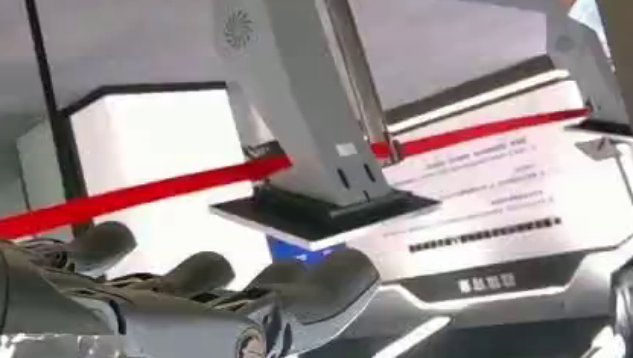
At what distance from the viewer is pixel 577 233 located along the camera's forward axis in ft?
23.219

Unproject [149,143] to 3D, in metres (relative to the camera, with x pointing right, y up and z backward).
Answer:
(-0.955, 0.198, -3.689)

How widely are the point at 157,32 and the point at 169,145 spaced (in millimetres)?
999

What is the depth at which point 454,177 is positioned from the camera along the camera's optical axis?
25.064ft

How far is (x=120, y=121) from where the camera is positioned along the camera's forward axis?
3.580 metres

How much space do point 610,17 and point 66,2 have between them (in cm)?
228.5

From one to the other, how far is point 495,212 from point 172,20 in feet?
17.641

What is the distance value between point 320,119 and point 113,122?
2.340 metres

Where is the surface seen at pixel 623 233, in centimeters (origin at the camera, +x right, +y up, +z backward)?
(287.5, -49.5, -686.3)

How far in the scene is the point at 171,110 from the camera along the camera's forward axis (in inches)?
150.86

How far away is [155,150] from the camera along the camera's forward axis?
12.159 feet

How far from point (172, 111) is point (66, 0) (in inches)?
63.52

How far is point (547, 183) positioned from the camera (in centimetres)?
715.5

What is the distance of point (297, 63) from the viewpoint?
151.6 cm

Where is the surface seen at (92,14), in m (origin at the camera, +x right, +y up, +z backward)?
(-0.879, 0.643, -2.449)

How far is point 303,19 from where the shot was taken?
1.572 metres

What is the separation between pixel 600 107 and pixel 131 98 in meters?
2.459

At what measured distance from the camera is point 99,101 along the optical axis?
11.805 feet
